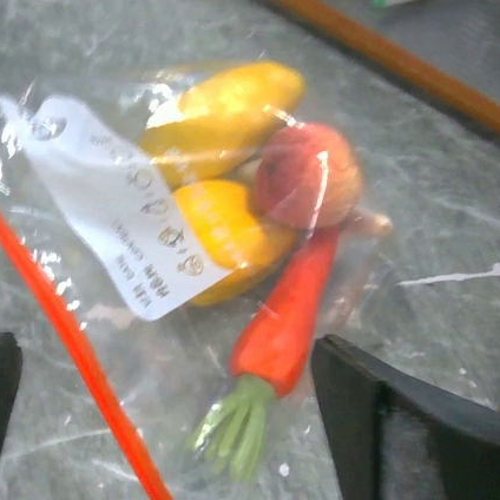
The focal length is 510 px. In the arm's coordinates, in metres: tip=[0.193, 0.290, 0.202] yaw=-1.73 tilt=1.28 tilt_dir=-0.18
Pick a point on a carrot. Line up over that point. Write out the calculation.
Carrot: at (283, 318)
Going straight down, the gripper lands at: (158, 431)
Offset right in the picture ≈ 0.074 m
Offset up in the picture ≈ 0.059 m
Picture right, in the arm's axes = (cos(yaw), sin(yaw)) = (cos(-1.73), sin(-1.73)) = (-0.159, -0.987)
Picture up, in the arm's axes = (-sin(yaw), cos(yaw)) = (0.987, -0.159)
Move = offset right * picture right + offset up * picture up = 0.074 * (-0.159, -0.987) + 0.059 * (0.987, -0.159) = (0.046, -0.082) m
Goal = tip + move = (0.193, 0.290) + (0.046, -0.082) = (0.239, 0.208) m
Distance to move = sqrt(0.046^2 + (-0.082)^2) = 0.094 m
Already lined up (within 0.02 m)? 0.094 >= 0.02, so no
